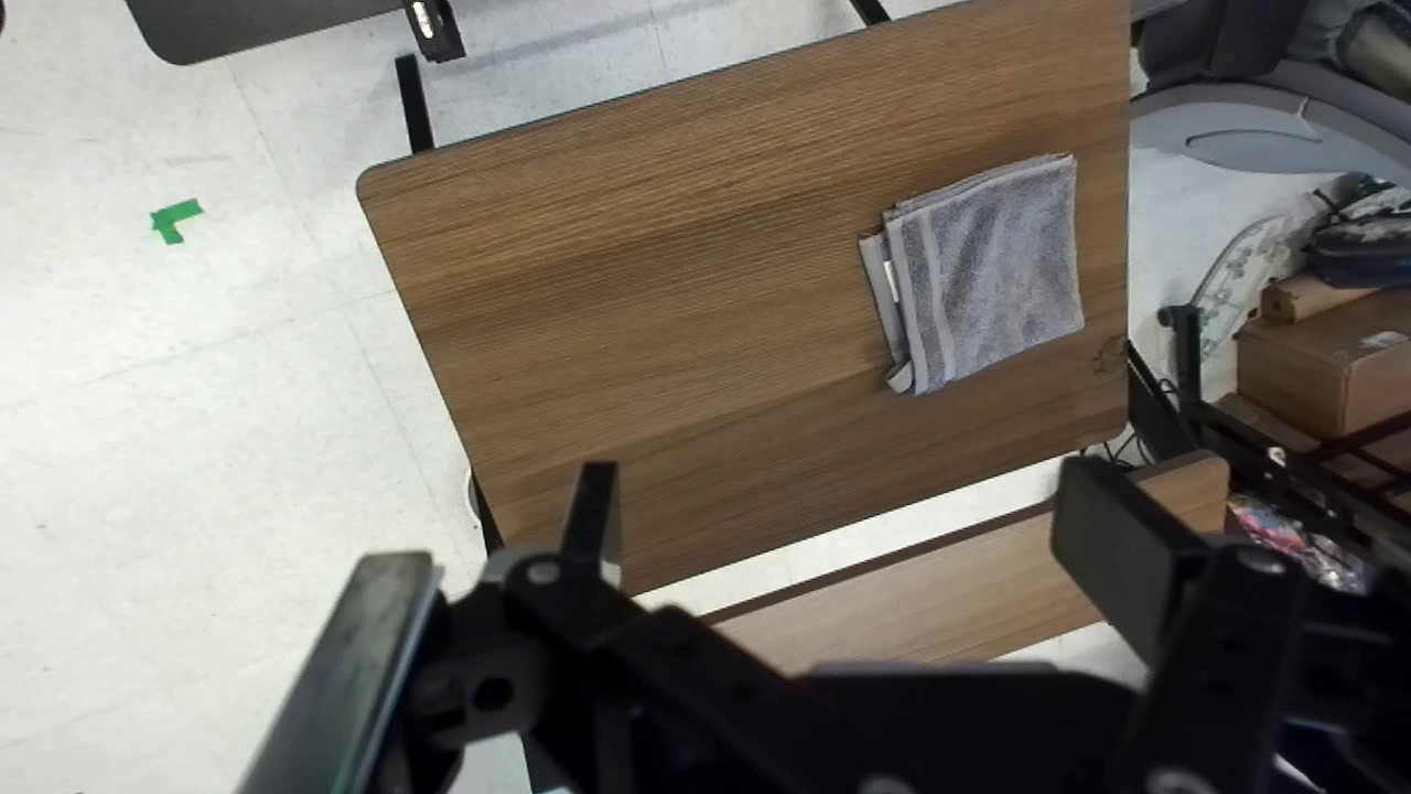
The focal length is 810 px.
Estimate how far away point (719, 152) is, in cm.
65.7
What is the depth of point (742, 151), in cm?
66.1
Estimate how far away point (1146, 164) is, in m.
1.615
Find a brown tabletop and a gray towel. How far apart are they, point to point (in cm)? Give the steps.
Brown tabletop: pixel (649, 297), depth ≈ 69.4 cm
Gray towel: pixel (998, 276), depth ≈ 76.0 cm
Gap across the image ≈ 32.4 cm
Depth gap = 76.0 − 69.4 = 6.6 cm
Distance = √(gap across the image² + depth gap²) = √(32.4² + 6.6²) = 33.1 cm
